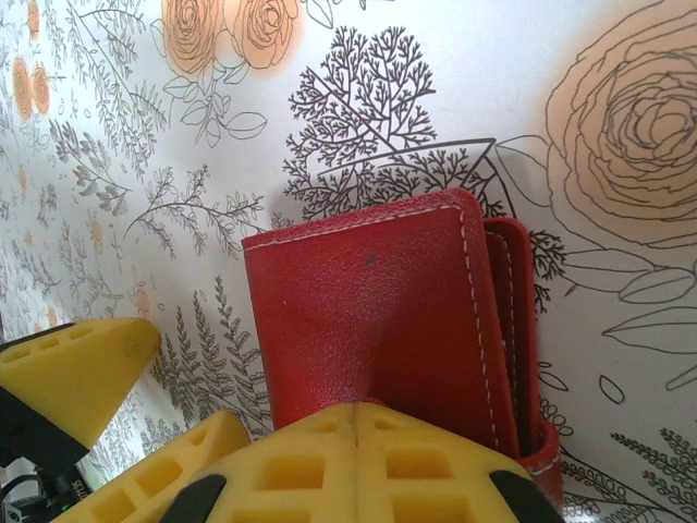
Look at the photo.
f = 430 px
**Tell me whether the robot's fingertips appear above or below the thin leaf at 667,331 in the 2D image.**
below

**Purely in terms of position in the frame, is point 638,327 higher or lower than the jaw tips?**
higher

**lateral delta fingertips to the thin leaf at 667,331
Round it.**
0.05 m right

